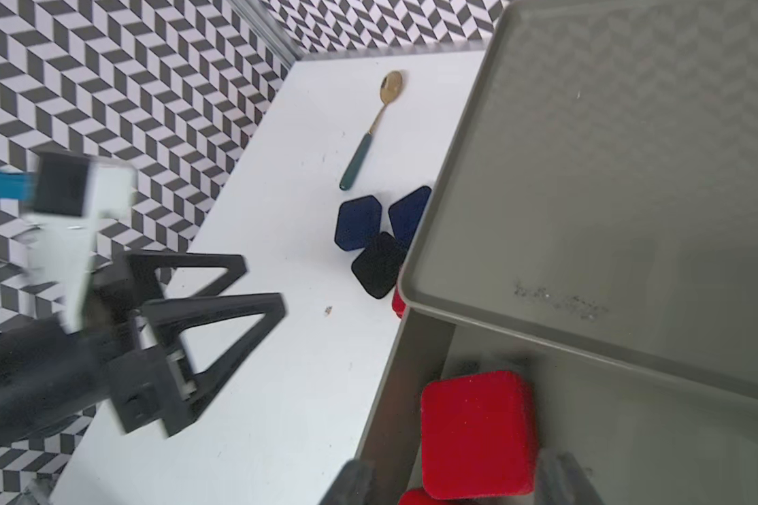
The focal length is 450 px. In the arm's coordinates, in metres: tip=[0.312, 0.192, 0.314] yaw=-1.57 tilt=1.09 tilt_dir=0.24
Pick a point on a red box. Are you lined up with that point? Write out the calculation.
Red box: pixel (477, 410)
Spot straight below the gripper: (551, 499)
Error right in the picture: about -0.039 m
Error up in the picture: about 0.038 m
Picture right, in the arm's axes = (cos(yaw), sin(yaw)) = (cos(-1.57), sin(-1.57)) = (0.001, -1.000)
Picture up, in the arm's axes = (-sin(yaw), cos(yaw)) = (1.000, 0.001)
Move = error right * picture right + error up * picture up = -0.039 * (0.001, -1.000) + 0.038 * (1.000, 0.001) = (0.038, 0.039) m
Goal = tip + move = (0.312, 0.192) + (0.038, 0.039) = (0.350, 0.231) m
Length of the move = sqrt(0.038^2 + 0.039^2) = 0.054 m
Lined up (within 0.02 m)? 0.054 >= 0.02, so no
